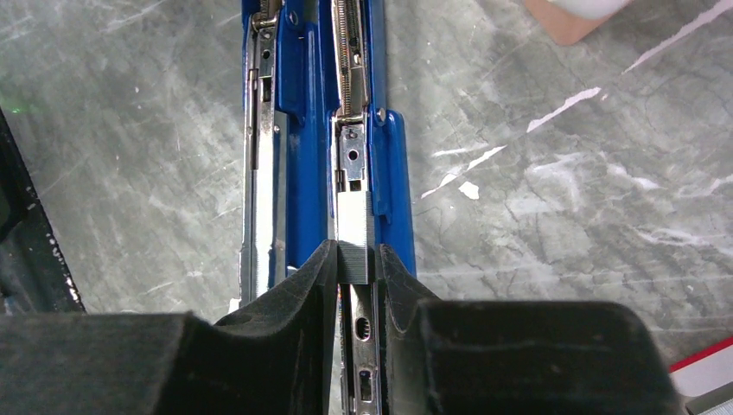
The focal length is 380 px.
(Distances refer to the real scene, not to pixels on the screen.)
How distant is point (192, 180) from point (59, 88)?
13.3cm

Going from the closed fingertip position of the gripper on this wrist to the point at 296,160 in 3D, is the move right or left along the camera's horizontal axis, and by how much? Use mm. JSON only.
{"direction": "left", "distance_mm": 31}

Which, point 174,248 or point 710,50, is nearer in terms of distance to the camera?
point 710,50

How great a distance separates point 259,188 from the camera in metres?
0.167

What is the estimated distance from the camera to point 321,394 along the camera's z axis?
8.4 cm

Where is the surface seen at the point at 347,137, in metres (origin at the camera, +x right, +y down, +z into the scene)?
(-0.011, -0.028, 0.156)

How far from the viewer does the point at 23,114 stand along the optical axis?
0.266 meters

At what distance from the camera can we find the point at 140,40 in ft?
0.743

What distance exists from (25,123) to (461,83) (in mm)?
305

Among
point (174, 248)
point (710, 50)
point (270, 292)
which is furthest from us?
point (174, 248)

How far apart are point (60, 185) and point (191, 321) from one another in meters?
0.297

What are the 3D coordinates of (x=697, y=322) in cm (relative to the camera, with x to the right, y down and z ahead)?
(12.1, 4.3, 13.8)

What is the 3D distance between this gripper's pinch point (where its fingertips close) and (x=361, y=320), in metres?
0.028

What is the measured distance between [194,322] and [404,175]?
0.454 ft

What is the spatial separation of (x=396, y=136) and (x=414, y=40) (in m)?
0.046

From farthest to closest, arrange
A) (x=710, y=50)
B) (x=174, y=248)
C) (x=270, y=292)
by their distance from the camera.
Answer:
1. (x=174, y=248)
2. (x=710, y=50)
3. (x=270, y=292)

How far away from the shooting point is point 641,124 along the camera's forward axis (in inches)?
5.61

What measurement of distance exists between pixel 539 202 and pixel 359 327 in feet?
0.296

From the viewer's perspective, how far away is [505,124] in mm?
159

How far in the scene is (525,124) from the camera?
0.156 metres

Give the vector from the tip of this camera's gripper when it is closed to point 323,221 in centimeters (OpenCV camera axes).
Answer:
(-1.8, -1.1, 3.2)

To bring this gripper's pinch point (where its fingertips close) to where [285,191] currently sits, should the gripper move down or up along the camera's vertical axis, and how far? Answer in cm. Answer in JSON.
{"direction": "up", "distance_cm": 2.5}

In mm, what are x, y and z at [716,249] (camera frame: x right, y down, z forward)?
(126, 16, 136)

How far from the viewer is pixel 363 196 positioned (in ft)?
0.494

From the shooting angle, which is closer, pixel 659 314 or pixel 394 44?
pixel 659 314

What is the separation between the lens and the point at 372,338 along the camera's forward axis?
15.0cm
